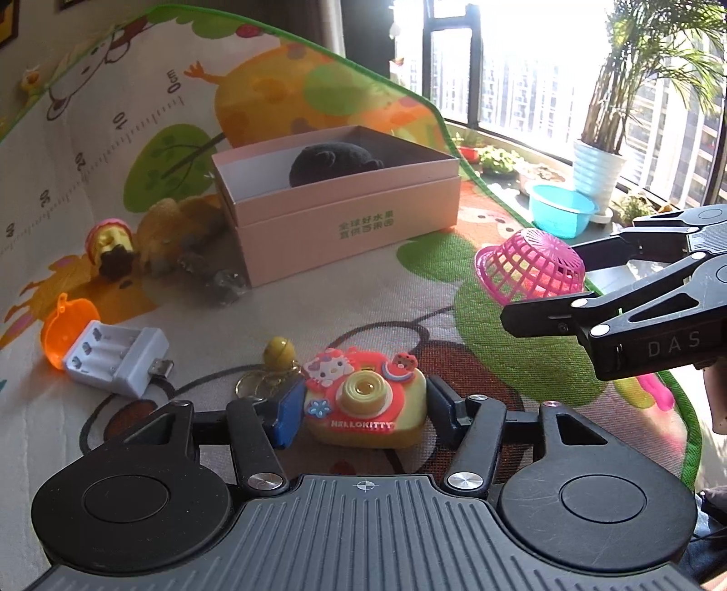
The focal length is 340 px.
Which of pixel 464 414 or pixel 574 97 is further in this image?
pixel 574 97

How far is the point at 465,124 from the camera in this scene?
258.5 centimetres

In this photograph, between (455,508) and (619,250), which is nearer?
(455,508)

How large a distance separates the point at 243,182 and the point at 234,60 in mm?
247

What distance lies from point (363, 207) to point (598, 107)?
1.783 meters

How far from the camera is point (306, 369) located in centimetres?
14.5

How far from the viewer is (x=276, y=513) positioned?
0.167 feet

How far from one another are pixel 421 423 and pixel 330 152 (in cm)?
25.7

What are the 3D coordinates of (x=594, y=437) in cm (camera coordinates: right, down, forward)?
(6.1, 3.7, 7.1)

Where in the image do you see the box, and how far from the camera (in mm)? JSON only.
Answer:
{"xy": [345, 217], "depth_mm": 251}

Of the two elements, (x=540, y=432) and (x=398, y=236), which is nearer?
(x=540, y=432)

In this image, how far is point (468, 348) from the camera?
0.196m

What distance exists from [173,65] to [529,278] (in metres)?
0.581

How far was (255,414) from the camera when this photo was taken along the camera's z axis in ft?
0.301

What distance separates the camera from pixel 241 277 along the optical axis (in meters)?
0.234

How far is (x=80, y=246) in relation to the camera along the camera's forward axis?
35.0 cm

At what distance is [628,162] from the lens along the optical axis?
1.502 meters

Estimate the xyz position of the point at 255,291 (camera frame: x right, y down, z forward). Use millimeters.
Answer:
(-82, -7, 246)
